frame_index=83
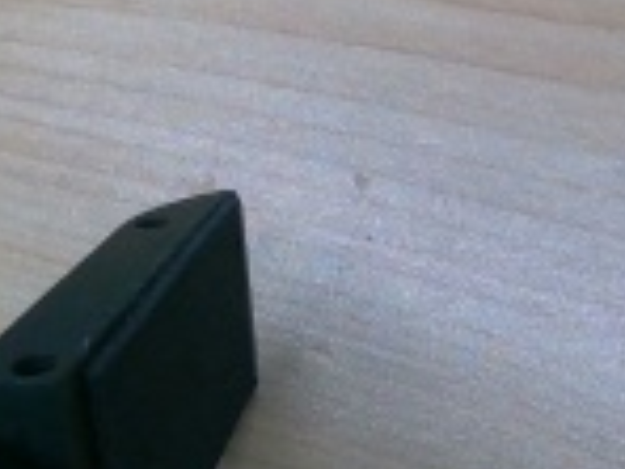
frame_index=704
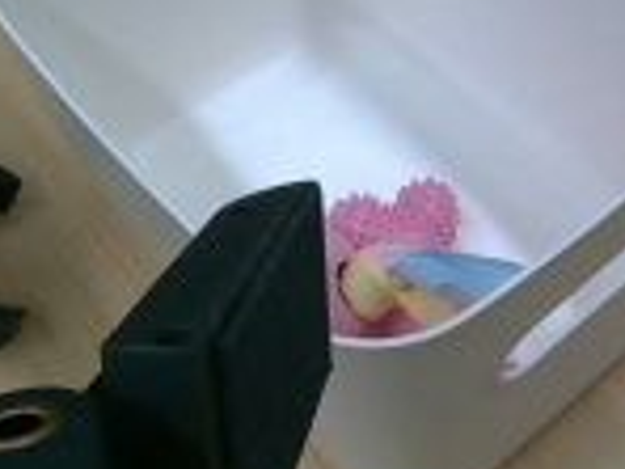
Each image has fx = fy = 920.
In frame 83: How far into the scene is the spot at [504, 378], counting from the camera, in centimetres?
10.1 centimeters
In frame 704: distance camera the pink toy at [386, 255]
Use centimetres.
35.8 centimeters
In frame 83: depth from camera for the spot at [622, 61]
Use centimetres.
11.6 centimeters
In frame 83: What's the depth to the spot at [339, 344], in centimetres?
10.7 centimeters
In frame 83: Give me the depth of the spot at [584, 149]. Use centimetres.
11.1 centimeters
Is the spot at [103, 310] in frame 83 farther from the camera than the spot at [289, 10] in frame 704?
nope
